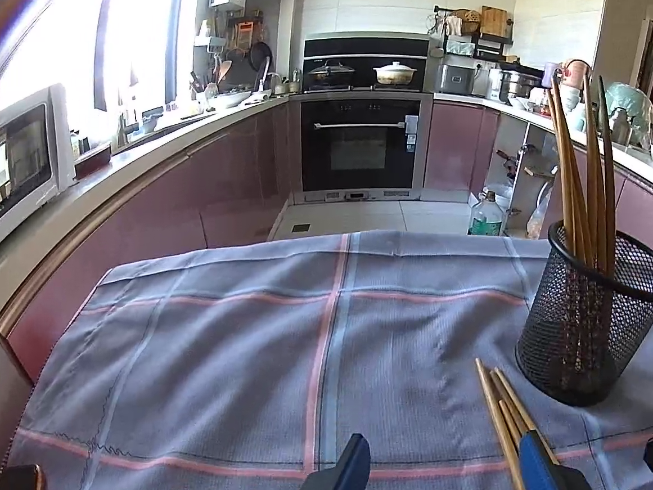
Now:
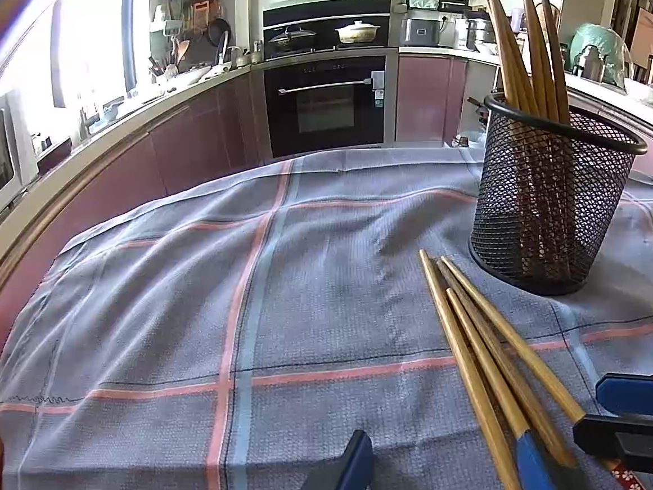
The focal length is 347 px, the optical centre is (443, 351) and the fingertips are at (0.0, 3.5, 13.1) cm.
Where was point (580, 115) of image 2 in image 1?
[622, 241]
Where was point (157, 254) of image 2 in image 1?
[221, 320]
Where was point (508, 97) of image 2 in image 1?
[566, 233]
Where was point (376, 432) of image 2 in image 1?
out of view
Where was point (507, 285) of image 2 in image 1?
[547, 397]
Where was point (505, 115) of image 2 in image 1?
[563, 258]
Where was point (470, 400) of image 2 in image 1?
out of view
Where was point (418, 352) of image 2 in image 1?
[477, 458]
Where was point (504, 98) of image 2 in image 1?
[563, 235]
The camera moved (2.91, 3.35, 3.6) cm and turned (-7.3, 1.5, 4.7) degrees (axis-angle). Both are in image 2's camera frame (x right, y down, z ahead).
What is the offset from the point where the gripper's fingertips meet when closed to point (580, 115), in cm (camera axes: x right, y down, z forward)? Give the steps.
Same point in image 1: (622, 241)
Lens distortion: too large to triangulate
Depth ≈ 17.0 cm
Right of the camera ≈ 8.6 cm
Down from the camera ≈ -15.0 cm
Offset = (right, down, depth) − fingertips = (8.6, -15.0, 17.0) − (0.0, 3.5, 13.1) = (8.6, -18.5, 3.9) cm
Would closing now pinch that exact spot? no
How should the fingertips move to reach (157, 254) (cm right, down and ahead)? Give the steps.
Same point in image 1: (221, 320)
Lens distortion: too large to triangulate
Depth ≈ 18.2 cm
Right of the camera ≈ -21.1 cm
Down from the camera ≈ -7.1 cm
Offset = (right, down, depth) − fingertips = (-21.1, -7.1, 18.2) − (0.0, 3.5, 13.1) = (-21.1, -10.6, 5.1) cm
Would closing now pinch that exact spot? no
